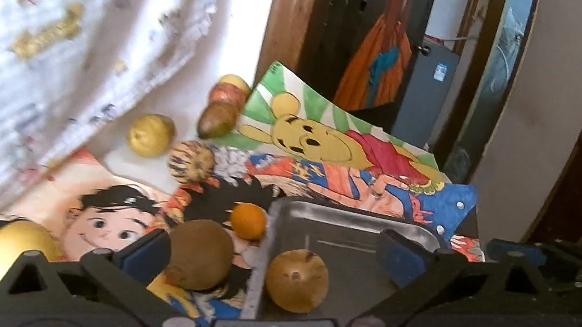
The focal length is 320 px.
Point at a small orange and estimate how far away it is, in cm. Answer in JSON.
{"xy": [247, 217], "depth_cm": 29.6}
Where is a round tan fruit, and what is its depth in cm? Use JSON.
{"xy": [151, 133], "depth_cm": 35.6}
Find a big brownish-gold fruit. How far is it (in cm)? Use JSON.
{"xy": [201, 247], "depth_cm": 22.8}
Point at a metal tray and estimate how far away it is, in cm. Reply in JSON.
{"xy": [339, 233], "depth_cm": 34.0}
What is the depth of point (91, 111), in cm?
29.0
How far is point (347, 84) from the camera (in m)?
0.96
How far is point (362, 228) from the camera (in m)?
0.35
